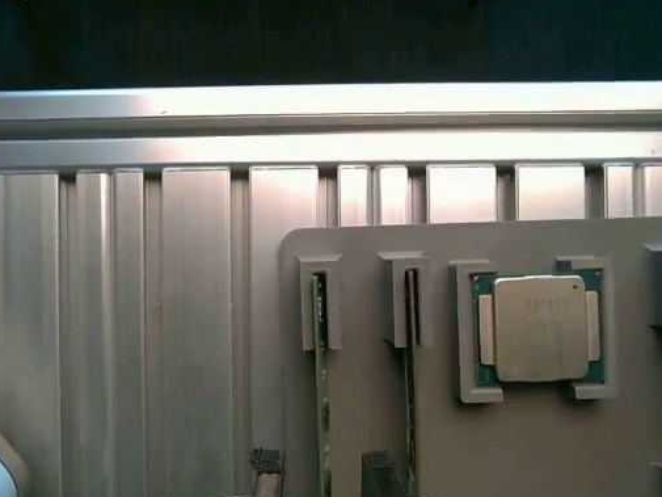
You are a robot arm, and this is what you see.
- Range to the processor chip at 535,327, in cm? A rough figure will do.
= 21
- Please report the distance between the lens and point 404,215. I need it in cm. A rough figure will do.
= 24
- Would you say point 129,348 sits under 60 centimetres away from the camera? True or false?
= True
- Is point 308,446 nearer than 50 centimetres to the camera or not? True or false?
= True
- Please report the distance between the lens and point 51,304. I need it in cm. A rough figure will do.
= 23
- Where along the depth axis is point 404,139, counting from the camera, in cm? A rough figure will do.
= 24
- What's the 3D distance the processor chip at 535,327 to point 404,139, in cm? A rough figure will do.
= 10
